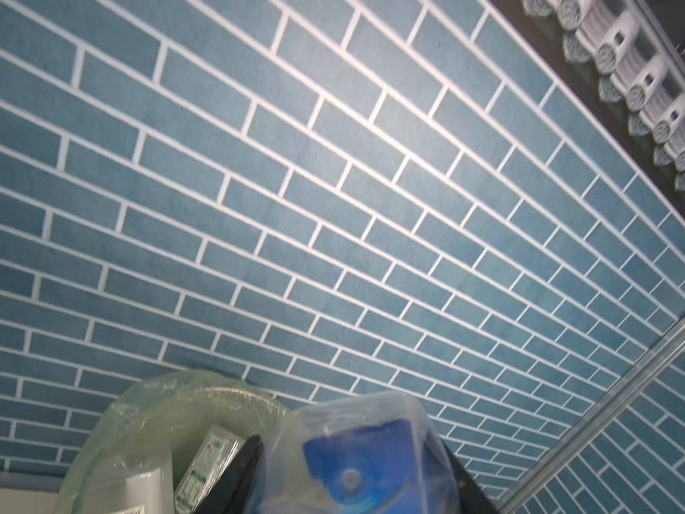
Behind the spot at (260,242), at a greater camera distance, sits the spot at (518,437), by 11.6 in.
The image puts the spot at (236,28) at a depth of 12.2 in.
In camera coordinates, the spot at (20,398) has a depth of 15.8 in.
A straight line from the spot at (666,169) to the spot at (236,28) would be 25.5 in long.
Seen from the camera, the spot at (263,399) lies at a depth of 16.6 in.
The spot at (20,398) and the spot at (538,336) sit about 34.4 in from each other.
